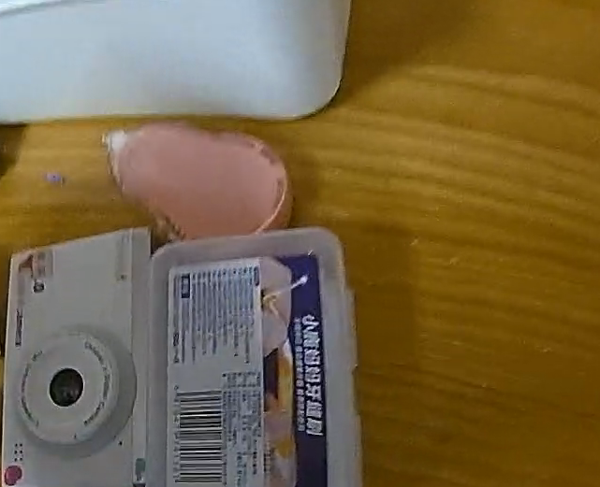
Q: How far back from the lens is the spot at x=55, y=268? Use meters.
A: 0.192 m
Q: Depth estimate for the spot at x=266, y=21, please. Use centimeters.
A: 16.9 cm
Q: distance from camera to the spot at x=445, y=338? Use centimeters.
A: 18.9 cm
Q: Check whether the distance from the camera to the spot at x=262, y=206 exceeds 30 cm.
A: no
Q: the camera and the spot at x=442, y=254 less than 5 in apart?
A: no
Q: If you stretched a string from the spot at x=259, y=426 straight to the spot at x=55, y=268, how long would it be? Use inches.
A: 3.8 in
